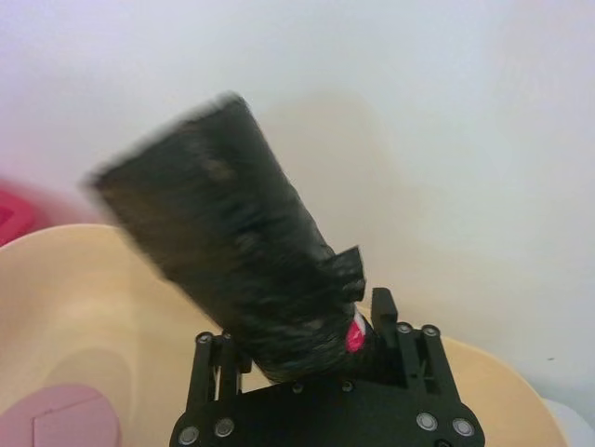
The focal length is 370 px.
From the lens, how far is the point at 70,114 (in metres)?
0.213

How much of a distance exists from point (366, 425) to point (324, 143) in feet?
0.437

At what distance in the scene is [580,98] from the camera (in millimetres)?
148

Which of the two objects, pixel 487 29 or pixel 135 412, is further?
pixel 135 412

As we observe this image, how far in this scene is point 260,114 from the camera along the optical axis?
18.6 cm

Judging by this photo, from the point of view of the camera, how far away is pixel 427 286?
240 mm

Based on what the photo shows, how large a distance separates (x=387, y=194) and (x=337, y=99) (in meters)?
0.059

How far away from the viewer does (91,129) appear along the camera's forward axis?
0.715 feet

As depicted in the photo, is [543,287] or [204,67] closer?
[204,67]

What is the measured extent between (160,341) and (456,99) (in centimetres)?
23.2

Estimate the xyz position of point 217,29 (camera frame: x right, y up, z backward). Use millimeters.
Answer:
(-37, 87, -164)

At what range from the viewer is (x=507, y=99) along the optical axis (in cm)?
15.5

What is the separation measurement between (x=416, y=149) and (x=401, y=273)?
0.090 m

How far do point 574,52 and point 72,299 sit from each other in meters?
0.300

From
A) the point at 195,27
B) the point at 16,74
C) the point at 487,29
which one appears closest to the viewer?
the point at 487,29

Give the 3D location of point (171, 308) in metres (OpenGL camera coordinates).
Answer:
(-0.089, -0.059, -0.254)

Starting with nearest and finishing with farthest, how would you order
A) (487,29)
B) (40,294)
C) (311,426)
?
(311,426), (487,29), (40,294)

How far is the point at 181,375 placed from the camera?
24.2 cm

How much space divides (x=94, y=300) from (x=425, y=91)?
24.1 cm

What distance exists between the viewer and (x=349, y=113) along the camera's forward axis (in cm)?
17.6

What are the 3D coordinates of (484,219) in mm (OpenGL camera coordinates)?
(100, 2, -195)

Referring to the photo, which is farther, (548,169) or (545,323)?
(545,323)

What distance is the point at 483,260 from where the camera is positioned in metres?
0.214
